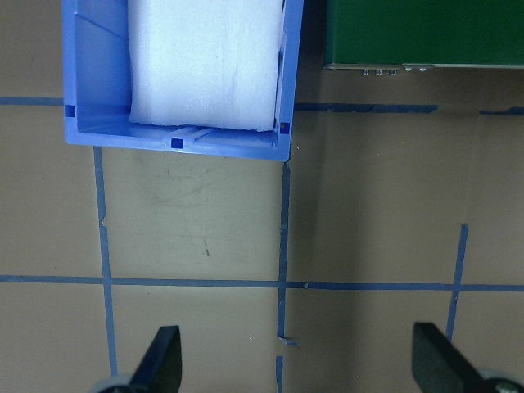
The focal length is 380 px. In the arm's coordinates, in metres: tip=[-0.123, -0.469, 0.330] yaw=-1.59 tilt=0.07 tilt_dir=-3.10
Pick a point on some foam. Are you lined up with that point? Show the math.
Foam: at (205, 55)
Where the gripper would land: (274, 193)
Error right in the picture ≈ -0.074 m
Error up in the picture ≈ 0.166 m
Picture right, in the arm's axes = (cos(yaw), sin(yaw)) = (cos(-1.59), sin(-1.59)) = (-0.019, -1.000)
Picture up, in the arm's axes = (-sin(yaw), cos(yaw)) = (1.000, -0.019)
Move = error right * picture right + error up * picture up = -0.074 * (-0.019, -1.000) + 0.166 * (1.000, -0.019) = (0.167, 0.071) m
Goal = tip + move = (-0.123, -0.469) + (0.167, 0.071) = (0.044, -0.398) m
Length of the move = sqrt(0.167^2 + 0.071^2) = 0.181 m
Lined up (within 0.02 m)? 0.181 >= 0.02, so no
